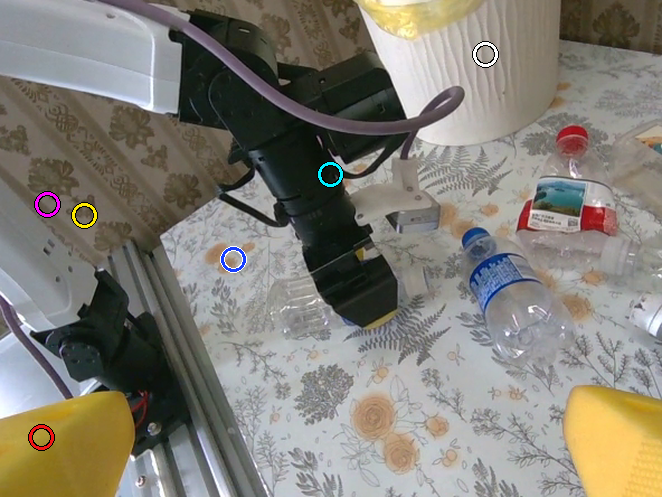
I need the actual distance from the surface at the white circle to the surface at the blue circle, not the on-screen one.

Measured in 3D, the distance from the surface at the white circle to the surface at the blue circle is 41.7 cm.

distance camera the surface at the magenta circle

As far as I can tell, the surface at the magenta circle is 68.5 cm from the camera.

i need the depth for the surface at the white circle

From the viewpoint of this photo, the surface at the white circle is 48.6 cm away.

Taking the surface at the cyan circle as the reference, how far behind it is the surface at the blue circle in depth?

The depth offset of the surface at the blue circle relative to the surface at the cyan circle is 27.8 cm.

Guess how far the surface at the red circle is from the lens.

From the viewpoint of this photo, the surface at the red circle is 7.1 cm away.

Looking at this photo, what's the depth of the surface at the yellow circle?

The z-distance from the camera to the surface at the yellow circle is 72.0 cm.

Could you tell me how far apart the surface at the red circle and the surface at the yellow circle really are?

The segment joining the surface at the red circle and the surface at the yellow circle has a length of 74.6 cm.

